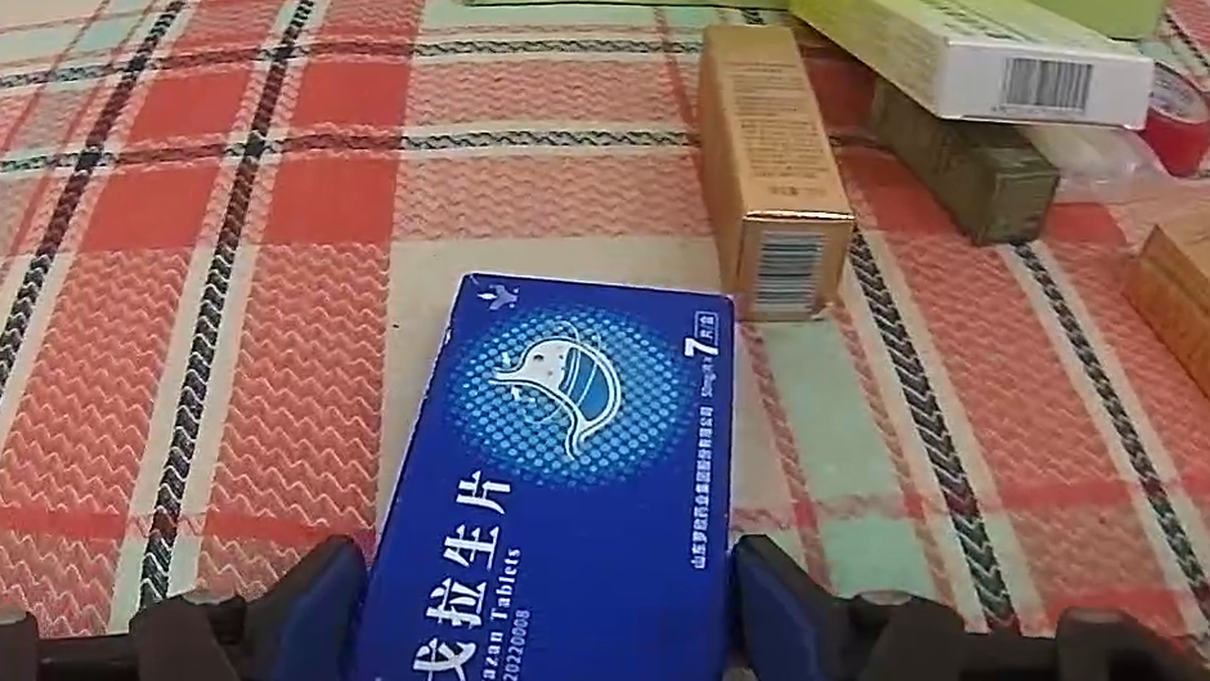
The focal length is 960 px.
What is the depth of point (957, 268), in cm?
22.5
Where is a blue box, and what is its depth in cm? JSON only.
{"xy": [536, 663], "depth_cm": 12.7}
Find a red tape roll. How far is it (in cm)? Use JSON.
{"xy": [1179, 128], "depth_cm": 26.0}
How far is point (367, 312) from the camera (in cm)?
21.3
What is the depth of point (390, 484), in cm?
18.0
